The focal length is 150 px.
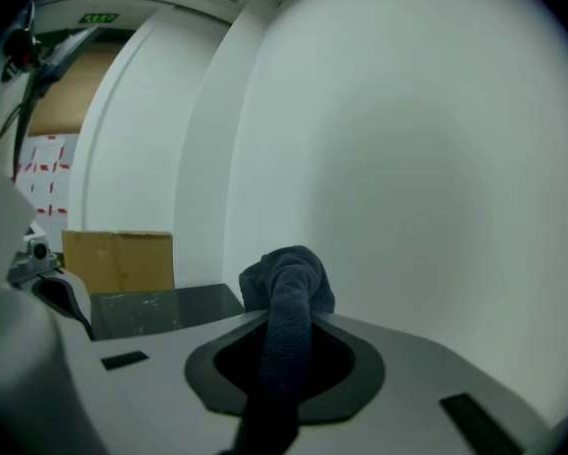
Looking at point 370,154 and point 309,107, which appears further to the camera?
point 309,107

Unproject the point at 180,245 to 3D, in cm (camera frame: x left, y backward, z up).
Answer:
(38.8, -50.2, -6.2)

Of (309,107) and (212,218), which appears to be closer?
(309,107)

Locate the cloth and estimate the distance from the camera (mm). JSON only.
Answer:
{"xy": [291, 274], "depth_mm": 105}

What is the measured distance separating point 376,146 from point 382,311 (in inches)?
8.61

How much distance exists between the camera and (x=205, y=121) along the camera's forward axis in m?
0.50

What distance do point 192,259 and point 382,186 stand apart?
24.64 inches

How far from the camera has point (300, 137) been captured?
11.63 inches

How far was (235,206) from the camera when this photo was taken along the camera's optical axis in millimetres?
523

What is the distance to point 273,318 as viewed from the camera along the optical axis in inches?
3.15

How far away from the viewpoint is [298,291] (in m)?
0.09

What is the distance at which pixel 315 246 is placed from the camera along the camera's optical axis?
253 mm

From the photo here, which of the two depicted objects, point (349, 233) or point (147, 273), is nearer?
point (349, 233)

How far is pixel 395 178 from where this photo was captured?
158 millimetres

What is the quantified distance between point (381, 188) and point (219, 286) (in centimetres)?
61.0

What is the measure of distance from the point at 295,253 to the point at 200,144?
60.6 centimetres

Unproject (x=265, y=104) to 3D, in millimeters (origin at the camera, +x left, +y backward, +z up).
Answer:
(59, -417, 399)

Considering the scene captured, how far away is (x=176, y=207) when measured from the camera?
48.5cm
